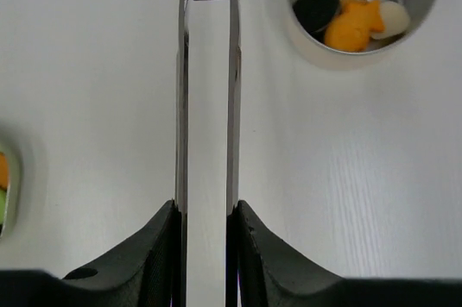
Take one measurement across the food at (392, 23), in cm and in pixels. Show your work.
Actual size ≈ 3.0 cm
Edge pixels: (388, 37), (398, 4)
Apparent size = sqrt((398 - 388)^2 + (37 - 4)^2) = 34 px
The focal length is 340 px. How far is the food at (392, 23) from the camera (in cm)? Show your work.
Depth = focal length * actual size / apparent size = 340 * 3.0 / 34 = 30.0 cm
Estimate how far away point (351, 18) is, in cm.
28.4
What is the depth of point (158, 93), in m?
0.357
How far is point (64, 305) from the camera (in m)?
0.040
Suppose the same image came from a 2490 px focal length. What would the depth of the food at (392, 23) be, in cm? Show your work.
Depth = focal length * actual size / apparent size = 2490 * 3.0 / 34 = 219.7 cm
